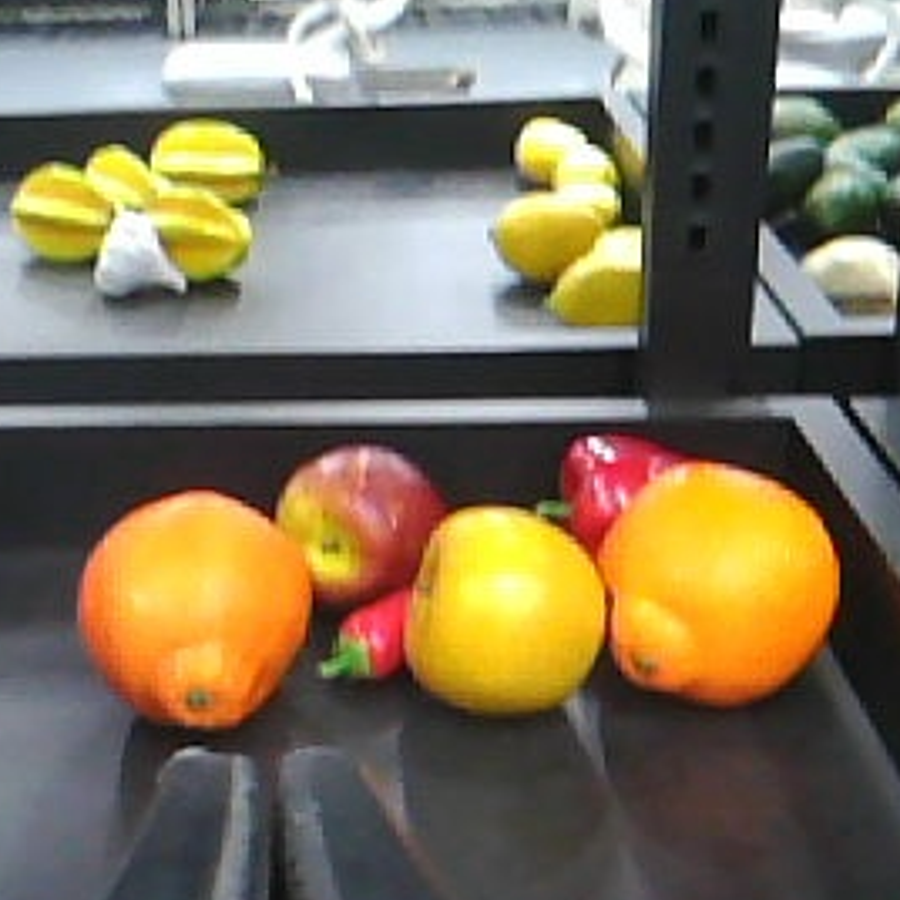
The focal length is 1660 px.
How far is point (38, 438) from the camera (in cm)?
82.6
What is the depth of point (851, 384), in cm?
89.4
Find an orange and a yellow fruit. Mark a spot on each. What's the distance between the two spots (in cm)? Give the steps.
Orange: at (196, 596), depth ≈ 65.2 cm
Yellow fruit: at (505, 639), depth ≈ 64.8 cm
Gap in the image plane ≈ 12.2 cm
Depth gap = 65.2 − 64.8 = 0.4 cm
Straight-line distance = √(gap in the image plane² + depth gap²) = √(12.2² + 0.4²) = 12.2 cm
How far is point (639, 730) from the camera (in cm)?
67.5
